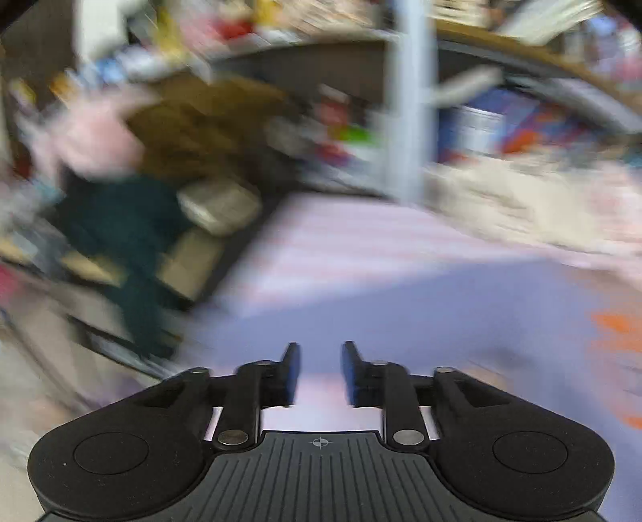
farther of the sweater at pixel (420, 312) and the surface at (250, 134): The surface at (250, 134)
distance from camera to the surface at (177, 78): 0.502 meters
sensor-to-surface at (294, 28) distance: 0.361 meters
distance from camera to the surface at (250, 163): 0.423 meters
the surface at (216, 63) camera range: 0.496 meters
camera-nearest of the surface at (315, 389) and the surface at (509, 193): The surface at (315, 389)
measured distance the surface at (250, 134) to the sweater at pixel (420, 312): 0.335 meters
